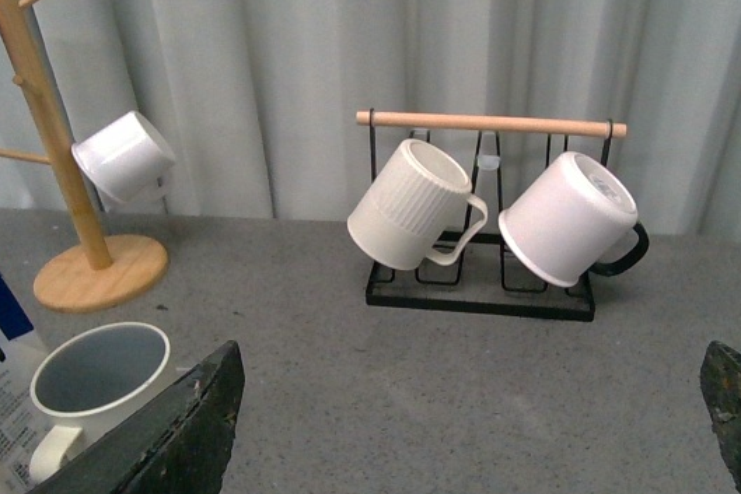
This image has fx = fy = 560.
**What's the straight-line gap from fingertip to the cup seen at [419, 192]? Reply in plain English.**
Measured from the fingertips, the cup seen at [419, 192] is 37.7 centimetres away.

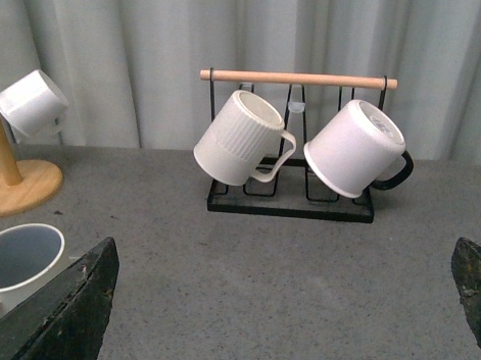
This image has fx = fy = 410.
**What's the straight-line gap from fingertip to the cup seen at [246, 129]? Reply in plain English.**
Measured from the fingertips, the cup seen at [246, 129] is 37.7 centimetres away.

